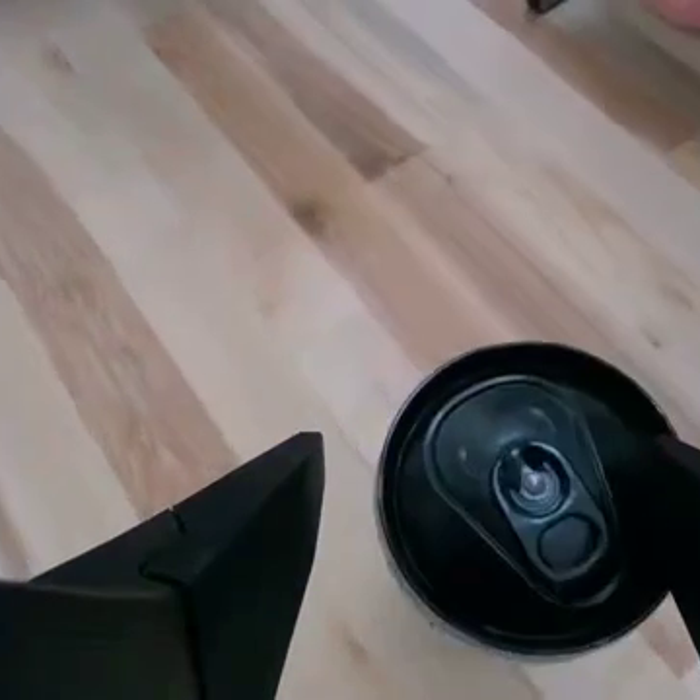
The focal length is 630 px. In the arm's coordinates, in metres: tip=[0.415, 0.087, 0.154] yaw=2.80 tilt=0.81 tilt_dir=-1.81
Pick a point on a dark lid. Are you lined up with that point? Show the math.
Dark lid: pixel (510, 469)
Where the gripper would land if lowered straight down: (486, 461)
Error right in the image ≈ 0.005 m
Error up in the image ≈ -0.002 m
Image right, in the arm's axes = (cos(yaw), sin(yaw)) = (cos(2.80), sin(2.80)) = (-0.942, 0.335)
Image up, in the arm's axes = (-sin(yaw), cos(yaw)) = (-0.335, -0.942)
Move = error right × image right + error up × image up = 0.005 × (-0.942, 0.335) + (-0.002) × (-0.335, -0.942) = (-0.004, 0.004) m
Target = tip + move = (0.415, 0.087) + (-0.004, 0.004) = (0.411, 0.091) m
Length of the move = √((-0.004)² + 0.004²) = 0.006 m
Lined up (within 0.02 m)? 0.006 < 0.02, so yes
